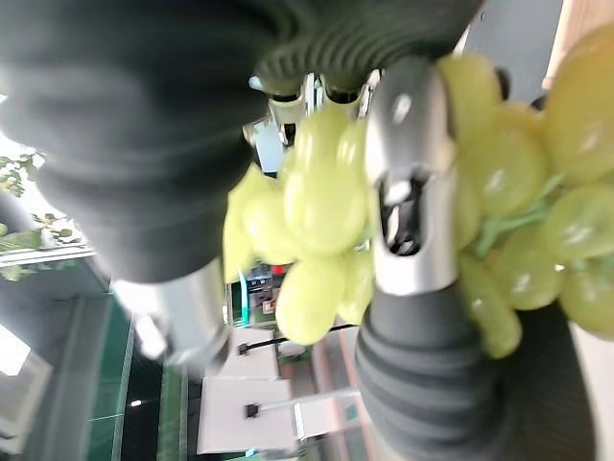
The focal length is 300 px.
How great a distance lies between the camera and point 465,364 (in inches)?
3.68

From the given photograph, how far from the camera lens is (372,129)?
77 mm

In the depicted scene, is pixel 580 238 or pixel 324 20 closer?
pixel 324 20

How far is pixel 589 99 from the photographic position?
0.079 metres

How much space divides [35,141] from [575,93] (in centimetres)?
12.7

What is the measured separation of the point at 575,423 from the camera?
0.466 feet

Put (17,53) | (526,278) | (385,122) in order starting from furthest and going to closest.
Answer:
(526,278), (385,122), (17,53)

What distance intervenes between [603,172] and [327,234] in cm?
8.1

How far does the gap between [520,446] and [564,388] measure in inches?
2.13

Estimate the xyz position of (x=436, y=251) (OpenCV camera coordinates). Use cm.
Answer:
(4.0, 0.2, 8.5)

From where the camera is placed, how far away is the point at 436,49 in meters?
0.069

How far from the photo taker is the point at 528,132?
0.087 m

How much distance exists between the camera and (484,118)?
0.082 meters

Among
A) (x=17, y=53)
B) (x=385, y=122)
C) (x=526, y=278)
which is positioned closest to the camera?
(x=17, y=53)

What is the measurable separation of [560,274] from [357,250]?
0.228 ft

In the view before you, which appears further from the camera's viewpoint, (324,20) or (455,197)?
(455,197)

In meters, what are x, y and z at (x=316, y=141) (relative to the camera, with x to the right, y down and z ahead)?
(0.007, -0.033, 0.096)

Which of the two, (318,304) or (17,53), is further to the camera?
(318,304)

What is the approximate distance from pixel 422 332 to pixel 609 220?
0.061 metres

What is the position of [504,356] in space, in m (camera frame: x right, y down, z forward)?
(0.075, 0.039, 0.107)

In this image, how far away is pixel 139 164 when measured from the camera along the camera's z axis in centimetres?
5.1

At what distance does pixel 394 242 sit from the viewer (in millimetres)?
86

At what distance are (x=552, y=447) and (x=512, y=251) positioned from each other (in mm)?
106
